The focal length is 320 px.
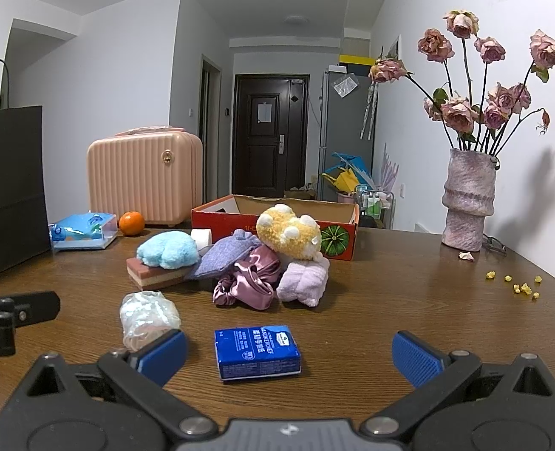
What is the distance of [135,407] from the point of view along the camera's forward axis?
0.060 m

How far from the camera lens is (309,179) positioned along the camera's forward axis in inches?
199.07

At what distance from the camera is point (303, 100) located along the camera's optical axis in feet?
15.544

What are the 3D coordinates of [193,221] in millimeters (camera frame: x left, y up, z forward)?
(169, 10, 628)

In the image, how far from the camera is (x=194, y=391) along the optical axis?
0.792ft

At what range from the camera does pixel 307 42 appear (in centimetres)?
420.1

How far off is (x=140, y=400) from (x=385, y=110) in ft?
9.586

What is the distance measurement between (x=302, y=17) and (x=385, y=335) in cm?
422.7

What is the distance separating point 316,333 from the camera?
0.340 meters

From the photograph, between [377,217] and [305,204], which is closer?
[305,204]

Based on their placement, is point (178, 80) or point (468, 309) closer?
point (468, 309)

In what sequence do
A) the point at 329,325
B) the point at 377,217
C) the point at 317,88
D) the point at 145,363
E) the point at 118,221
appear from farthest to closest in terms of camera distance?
the point at 317,88
the point at 377,217
the point at 118,221
the point at 329,325
the point at 145,363

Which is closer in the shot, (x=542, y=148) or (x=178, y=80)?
(x=542, y=148)

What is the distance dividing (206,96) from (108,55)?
1.554m

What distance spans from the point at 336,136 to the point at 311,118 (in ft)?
6.093

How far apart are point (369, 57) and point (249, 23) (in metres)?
1.721

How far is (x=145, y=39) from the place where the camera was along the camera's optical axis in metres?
2.596

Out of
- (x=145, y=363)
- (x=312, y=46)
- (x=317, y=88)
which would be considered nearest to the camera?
(x=145, y=363)

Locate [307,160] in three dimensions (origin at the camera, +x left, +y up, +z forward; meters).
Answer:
(-0.463, 1.048, 4.975)

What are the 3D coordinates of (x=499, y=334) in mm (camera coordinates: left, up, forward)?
(-288, -135, 319)

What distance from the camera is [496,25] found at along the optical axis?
2.320ft

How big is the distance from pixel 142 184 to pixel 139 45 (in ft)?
9.134

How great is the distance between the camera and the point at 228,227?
24.10 inches
